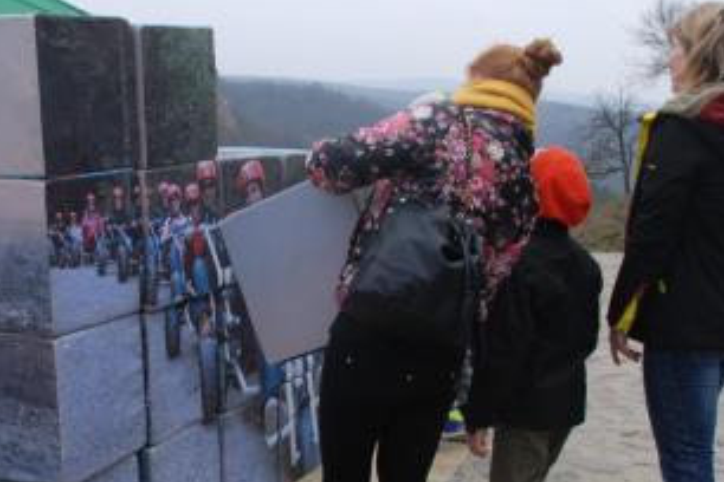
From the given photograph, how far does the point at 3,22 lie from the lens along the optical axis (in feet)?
9.29

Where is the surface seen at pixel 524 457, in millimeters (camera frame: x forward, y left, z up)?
(3113, -476, -640)

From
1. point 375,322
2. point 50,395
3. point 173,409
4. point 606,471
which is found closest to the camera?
point 375,322

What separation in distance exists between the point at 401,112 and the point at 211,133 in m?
1.20

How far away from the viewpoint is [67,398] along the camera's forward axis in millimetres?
2959

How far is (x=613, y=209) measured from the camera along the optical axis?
2778cm

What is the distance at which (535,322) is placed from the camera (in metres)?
2.99

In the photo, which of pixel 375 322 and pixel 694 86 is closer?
pixel 375 322

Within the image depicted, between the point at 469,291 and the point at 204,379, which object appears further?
the point at 204,379

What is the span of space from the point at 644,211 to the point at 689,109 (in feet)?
0.94

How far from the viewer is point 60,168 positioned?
2904mm

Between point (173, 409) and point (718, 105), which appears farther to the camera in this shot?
point (173, 409)

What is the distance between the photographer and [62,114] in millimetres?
2896

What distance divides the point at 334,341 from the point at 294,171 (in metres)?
1.81

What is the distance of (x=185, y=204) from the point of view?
3.52 m

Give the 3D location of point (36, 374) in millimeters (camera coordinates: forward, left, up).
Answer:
(2937, 936, -384)

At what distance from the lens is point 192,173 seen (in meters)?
3.53

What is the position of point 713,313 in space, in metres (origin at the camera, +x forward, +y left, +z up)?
(2.93, -0.95, -0.20)

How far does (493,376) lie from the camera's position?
2972 mm

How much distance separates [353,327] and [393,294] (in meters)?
0.14

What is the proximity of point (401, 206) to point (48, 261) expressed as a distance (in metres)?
1.04

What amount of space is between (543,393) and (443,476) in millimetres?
1595

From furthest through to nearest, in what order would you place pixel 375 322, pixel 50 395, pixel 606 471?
pixel 606 471, pixel 50 395, pixel 375 322
